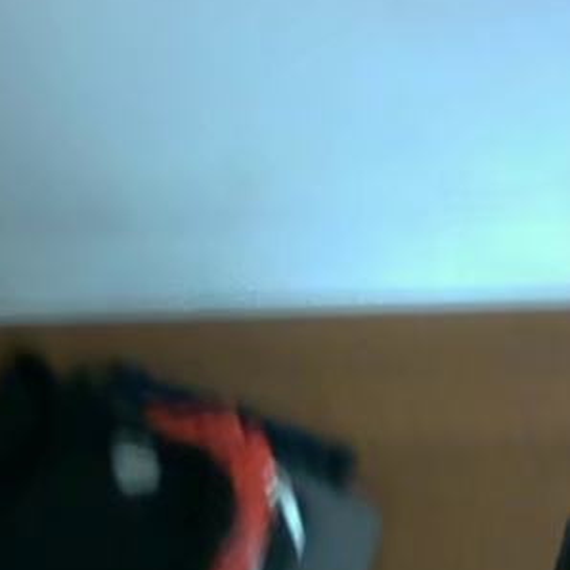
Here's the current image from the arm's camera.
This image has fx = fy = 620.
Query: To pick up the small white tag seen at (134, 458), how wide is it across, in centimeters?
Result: 2.6 cm
